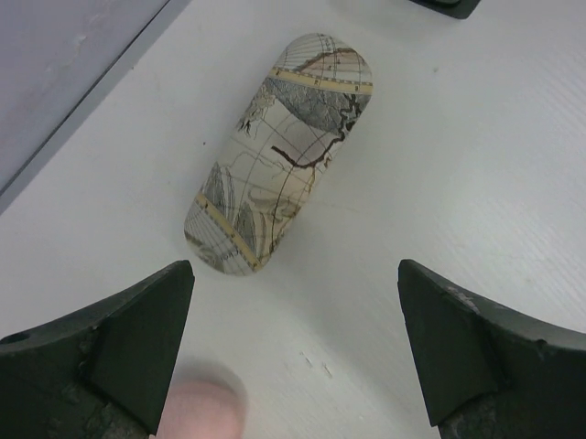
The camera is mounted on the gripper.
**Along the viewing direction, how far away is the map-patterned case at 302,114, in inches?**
8.0

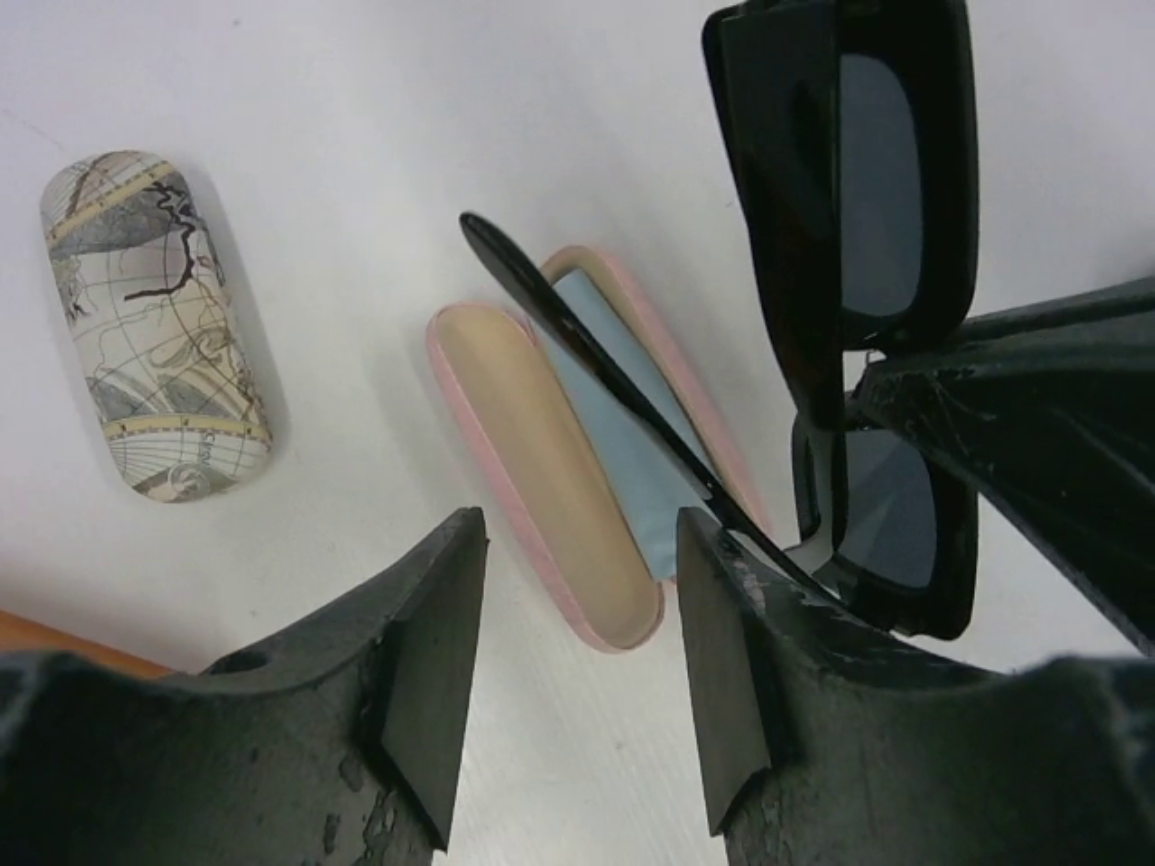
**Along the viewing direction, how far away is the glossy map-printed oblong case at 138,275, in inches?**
11.4

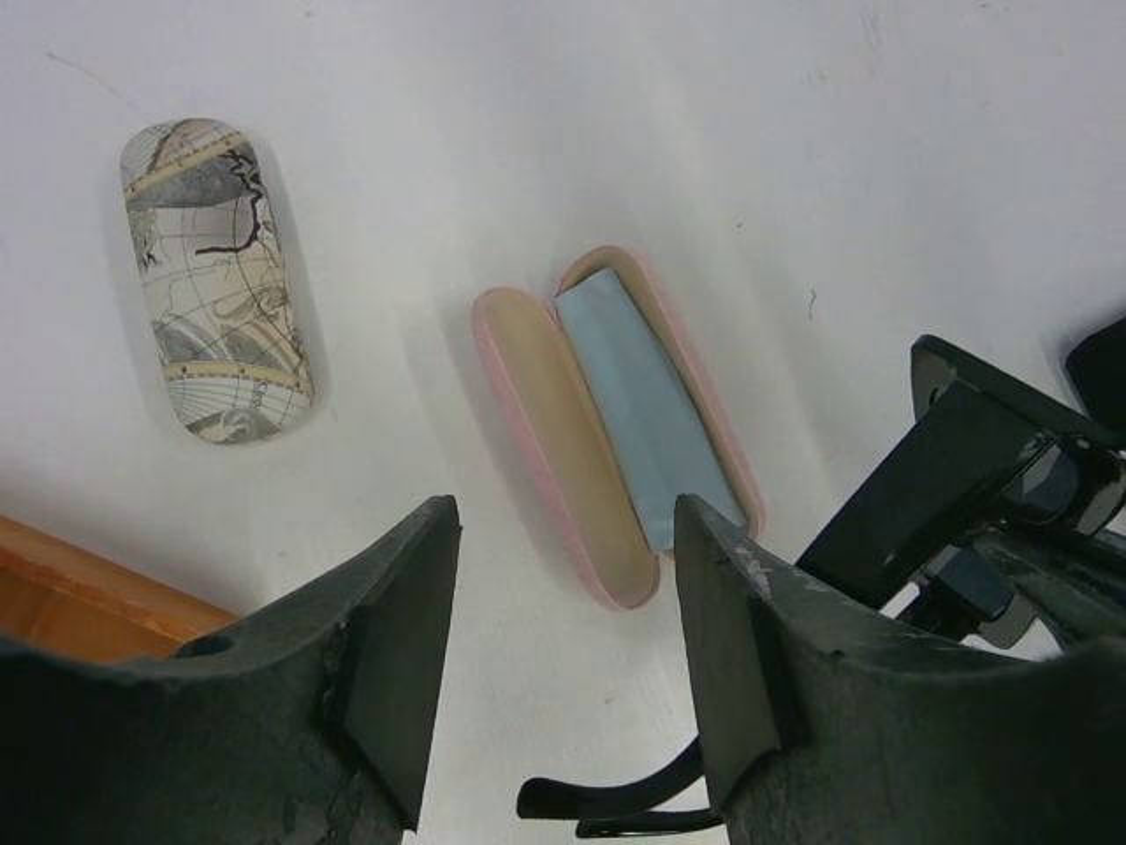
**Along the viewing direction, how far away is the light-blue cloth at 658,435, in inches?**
12.9

